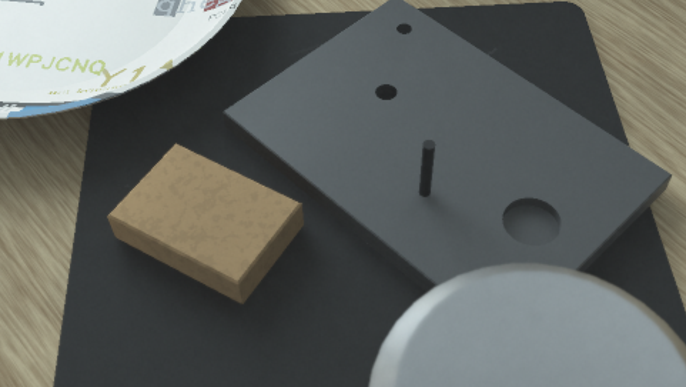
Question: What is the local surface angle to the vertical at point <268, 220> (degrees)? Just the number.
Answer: 90

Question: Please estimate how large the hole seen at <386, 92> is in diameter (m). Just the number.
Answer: 0.009

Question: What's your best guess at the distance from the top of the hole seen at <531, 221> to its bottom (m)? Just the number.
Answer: 0.004

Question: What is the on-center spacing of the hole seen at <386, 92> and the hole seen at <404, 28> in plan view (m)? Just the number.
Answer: 0.037

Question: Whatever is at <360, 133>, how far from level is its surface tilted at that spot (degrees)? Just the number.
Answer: 0

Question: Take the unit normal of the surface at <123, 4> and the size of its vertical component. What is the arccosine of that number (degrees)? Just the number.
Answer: 0

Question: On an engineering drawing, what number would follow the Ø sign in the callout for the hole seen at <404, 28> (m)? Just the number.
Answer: 0.006

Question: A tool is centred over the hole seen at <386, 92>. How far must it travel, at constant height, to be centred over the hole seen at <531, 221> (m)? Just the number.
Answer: 0.079

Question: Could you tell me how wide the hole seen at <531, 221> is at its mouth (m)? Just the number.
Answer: 0.020

